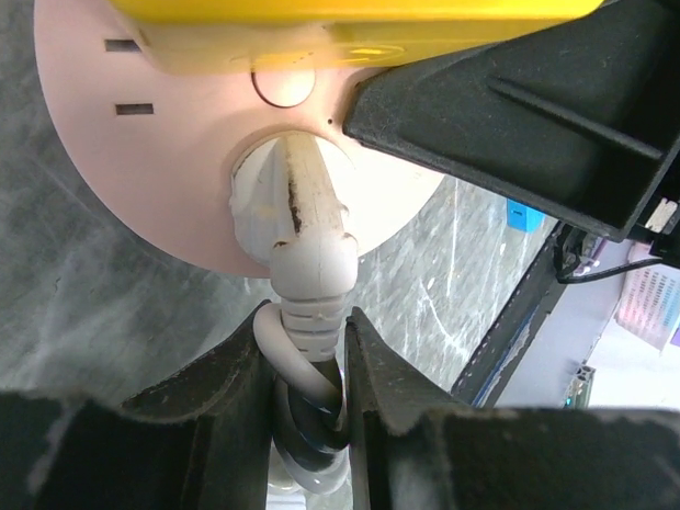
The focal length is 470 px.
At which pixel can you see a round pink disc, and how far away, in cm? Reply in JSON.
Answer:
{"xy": [146, 179], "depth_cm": 12.2}

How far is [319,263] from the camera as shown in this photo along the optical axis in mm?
104

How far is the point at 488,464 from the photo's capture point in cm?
3.2

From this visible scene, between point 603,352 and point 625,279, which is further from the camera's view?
point 603,352

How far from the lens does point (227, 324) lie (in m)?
0.186

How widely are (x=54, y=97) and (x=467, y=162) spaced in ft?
0.343

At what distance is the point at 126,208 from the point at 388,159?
0.074 m

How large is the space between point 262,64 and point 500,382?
0.454 metres

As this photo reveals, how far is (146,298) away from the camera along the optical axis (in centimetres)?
15.6

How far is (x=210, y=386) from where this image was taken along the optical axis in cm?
8.3

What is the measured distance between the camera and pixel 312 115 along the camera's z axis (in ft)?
0.418

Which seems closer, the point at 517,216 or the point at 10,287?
the point at 10,287

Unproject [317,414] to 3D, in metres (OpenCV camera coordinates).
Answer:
(-0.006, 0.039, 0.116)

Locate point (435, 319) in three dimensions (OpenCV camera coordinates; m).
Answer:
(0.067, 0.045, 0.331)

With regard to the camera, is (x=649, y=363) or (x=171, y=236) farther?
(x=649, y=363)

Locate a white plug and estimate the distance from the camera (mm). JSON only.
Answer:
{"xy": [294, 201], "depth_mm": 109}

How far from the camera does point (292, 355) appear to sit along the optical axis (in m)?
0.110

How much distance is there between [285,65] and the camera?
109mm

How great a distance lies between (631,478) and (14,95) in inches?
5.37
